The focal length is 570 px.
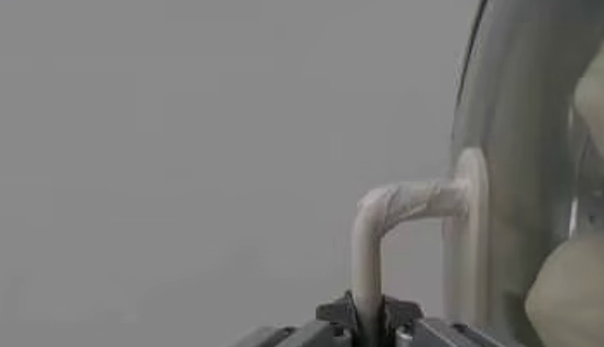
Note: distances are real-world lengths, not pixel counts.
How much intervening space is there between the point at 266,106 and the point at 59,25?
195 mm

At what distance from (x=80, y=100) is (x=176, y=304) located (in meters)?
0.199

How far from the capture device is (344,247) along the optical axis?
0.511 meters

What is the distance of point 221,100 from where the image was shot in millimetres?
515

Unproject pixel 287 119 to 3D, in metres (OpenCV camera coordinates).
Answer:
(-0.012, -0.048, 0.515)

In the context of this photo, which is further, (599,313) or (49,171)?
(49,171)

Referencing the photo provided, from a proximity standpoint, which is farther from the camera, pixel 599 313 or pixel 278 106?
pixel 278 106

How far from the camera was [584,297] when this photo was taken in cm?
24.3

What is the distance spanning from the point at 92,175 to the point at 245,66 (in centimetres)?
16.6

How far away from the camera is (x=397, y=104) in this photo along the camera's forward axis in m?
0.514

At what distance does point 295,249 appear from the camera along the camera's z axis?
0.513m

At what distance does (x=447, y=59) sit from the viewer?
0.513 metres

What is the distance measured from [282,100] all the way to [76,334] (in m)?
0.275

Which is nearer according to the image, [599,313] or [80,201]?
[599,313]

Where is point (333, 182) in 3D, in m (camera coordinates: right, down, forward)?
(0.030, 0.008, 0.513)

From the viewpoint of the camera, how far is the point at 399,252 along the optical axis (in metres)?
0.516

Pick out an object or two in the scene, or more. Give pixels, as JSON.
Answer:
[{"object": "cover", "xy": [503, 116]}, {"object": "cream handle", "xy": [401, 213]}]

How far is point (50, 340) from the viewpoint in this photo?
50.9cm
